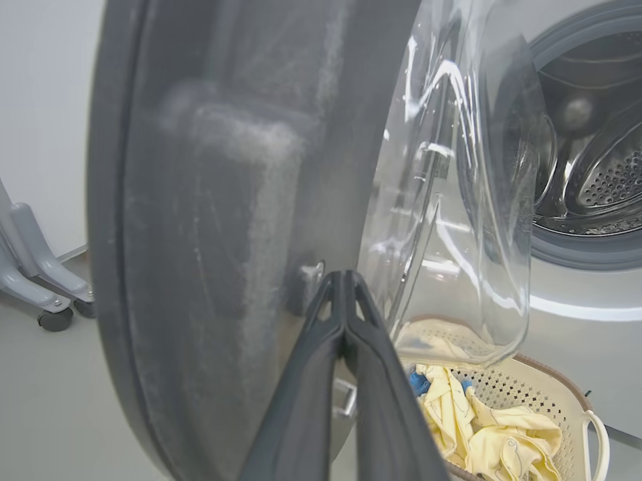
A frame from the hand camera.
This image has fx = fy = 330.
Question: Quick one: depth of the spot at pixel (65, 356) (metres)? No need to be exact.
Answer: approximately 0.66 m

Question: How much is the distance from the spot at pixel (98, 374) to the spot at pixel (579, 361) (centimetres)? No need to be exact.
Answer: approximately 84 cm

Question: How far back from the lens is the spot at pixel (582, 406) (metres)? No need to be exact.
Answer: approximately 0.44 m

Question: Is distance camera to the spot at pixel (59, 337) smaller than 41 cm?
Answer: no

